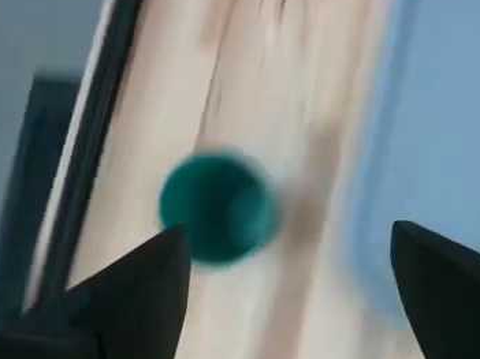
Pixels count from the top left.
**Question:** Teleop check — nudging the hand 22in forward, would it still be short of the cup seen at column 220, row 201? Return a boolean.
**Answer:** false

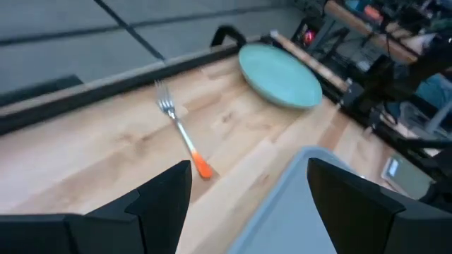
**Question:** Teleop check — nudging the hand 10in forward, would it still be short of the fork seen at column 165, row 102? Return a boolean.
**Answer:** true

